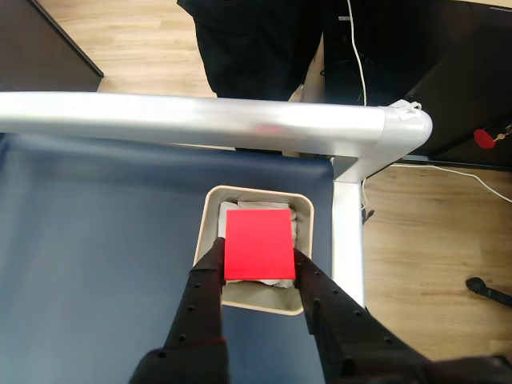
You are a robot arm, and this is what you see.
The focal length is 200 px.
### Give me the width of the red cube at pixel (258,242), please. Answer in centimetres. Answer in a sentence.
The red cube at pixel (258,242) measures 3.8cm across.

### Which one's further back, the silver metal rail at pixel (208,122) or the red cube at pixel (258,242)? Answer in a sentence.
Of the silver metal rail at pixel (208,122) and the red cube at pixel (258,242), the camera is farther from the silver metal rail.

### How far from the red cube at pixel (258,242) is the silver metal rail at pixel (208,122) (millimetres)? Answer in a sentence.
The distance separating the silver metal rail at pixel (208,122) and the red cube at pixel (258,242) is roughly 89mm.

